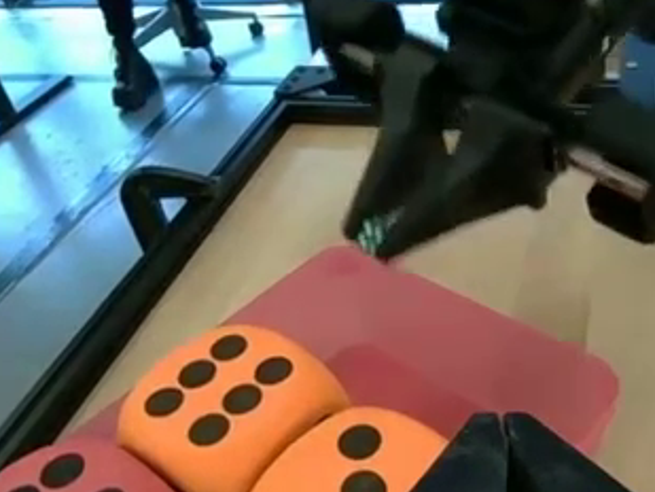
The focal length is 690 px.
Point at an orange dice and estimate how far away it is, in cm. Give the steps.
Position in the image: (240, 391)
Edges: (169, 480), (288, 339)
Size in the image = √((288 - 169)² + (480 - 339)²) = 185 px
Actual size ≈ 7.9 cm
Depth = focal length · actual size / size in the image = 690 · 7.9 / 185 = 29.5 cm
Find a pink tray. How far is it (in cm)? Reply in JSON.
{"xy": [433, 359], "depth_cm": 40.6}
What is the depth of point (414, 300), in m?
0.394
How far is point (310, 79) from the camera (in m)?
0.677
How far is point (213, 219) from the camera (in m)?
0.541
